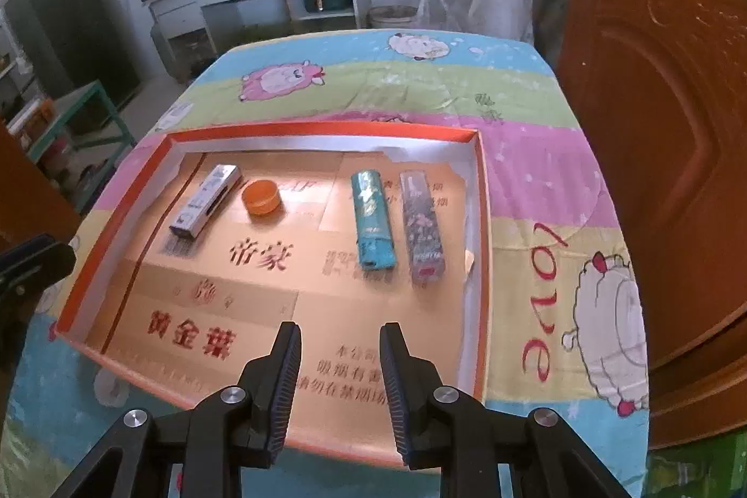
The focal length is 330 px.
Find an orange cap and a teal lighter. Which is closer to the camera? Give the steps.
Orange cap: at (262, 197), depth: about 24.7 cm
Teal lighter: at (373, 220), depth: about 21.6 cm
Depths: 21.6 < 24.7
Answer: teal lighter
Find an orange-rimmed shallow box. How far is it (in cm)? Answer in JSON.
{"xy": [480, 222], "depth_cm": 19.6}
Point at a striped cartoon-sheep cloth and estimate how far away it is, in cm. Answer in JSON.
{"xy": [403, 88], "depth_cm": 33.3}
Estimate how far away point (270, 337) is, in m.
0.20
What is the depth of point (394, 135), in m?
0.25
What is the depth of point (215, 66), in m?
0.48
